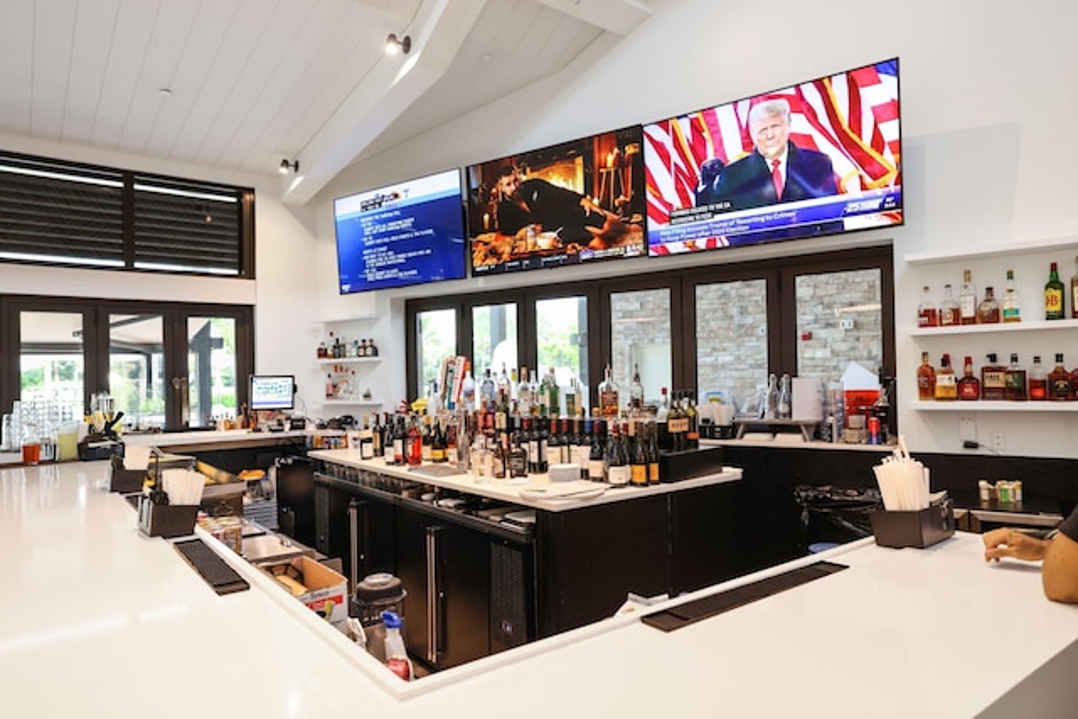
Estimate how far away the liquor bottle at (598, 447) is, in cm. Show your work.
Endpoints: (598, 421), (596, 481)
Actual size ≈ 26.7 cm
Size in pixels = √((598 − 596)² + (481 − 421)²) = 60 px
Focal length ≈ 680 px
Distance = focal length × actual size / size in pixels = 680 × 26.7 / 60 = 302.6 cm
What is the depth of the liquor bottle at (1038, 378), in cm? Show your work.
Endpoints: (1036, 355), (1038, 400)
Actual size ≈ 21.9 cm
Size in pixels = √((1038 − 1036)² + (400 − 355)²) = 45 px
Distance = focal length × actual size / size in pixels = 680 × 21.9 / 45 = 330.9 cm
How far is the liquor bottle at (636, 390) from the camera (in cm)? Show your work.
Endpoints: (636, 365), (636, 410)
Actual size ≈ 21.1 cm
Size in pixels = 410 − 365 = 45 px
Distance = focal length × actual size / size in pixels = 680 × 21.1 / 45 = 318.8 cm
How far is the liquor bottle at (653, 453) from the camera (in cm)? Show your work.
Endpoints: (652, 421), (654, 484)
Actual size ≈ 27.3 cm
Size in pixels = √((654 − 652)² + (484 − 421)²) = 63 px
Distance = focal length × actual size / size in pixels = 680 × 27.3 / 63 = 294.7 cm
